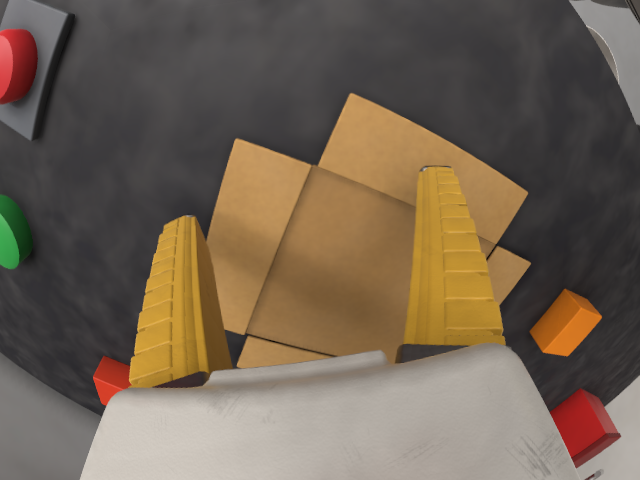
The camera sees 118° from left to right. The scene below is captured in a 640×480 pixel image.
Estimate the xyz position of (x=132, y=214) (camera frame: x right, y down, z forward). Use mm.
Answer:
(-139, -19, 201)

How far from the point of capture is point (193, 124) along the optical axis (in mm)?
173

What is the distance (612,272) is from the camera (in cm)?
25.7

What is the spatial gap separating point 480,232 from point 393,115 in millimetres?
112

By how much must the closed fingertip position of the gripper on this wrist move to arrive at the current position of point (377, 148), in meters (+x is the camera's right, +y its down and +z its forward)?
(0.041, -0.040, 0.013)

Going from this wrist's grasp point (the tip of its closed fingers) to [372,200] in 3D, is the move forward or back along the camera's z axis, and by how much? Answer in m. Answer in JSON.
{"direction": "forward", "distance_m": 0.033}

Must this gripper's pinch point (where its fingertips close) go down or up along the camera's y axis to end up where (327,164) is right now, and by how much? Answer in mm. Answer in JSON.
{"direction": "up", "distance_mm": 30}

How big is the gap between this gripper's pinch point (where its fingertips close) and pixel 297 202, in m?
0.035

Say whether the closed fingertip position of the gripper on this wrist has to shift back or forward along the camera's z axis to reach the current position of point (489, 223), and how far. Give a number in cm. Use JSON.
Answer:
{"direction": "forward", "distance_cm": 4.2}

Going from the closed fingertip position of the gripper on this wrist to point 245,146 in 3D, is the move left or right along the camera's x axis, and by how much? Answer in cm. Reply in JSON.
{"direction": "left", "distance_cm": 3.8}

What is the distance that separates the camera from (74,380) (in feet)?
1.057

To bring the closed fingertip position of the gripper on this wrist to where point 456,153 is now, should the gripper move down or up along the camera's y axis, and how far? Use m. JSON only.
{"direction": "up", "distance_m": 0.040}

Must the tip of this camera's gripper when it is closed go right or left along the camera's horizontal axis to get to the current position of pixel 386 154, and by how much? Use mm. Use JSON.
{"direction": "right", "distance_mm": 47}

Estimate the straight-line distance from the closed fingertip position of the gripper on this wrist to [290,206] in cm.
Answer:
3.3

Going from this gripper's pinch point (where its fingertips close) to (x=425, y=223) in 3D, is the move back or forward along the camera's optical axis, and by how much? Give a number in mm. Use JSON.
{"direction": "back", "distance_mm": 61}

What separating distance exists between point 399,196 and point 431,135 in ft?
0.148

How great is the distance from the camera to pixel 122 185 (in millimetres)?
189

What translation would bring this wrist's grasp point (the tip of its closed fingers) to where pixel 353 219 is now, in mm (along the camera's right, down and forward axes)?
(29, 2, 40)

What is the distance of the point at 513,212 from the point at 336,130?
0.487ft

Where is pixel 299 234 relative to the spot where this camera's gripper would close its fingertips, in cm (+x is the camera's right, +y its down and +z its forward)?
(-0.8, 1.2, 4.4)
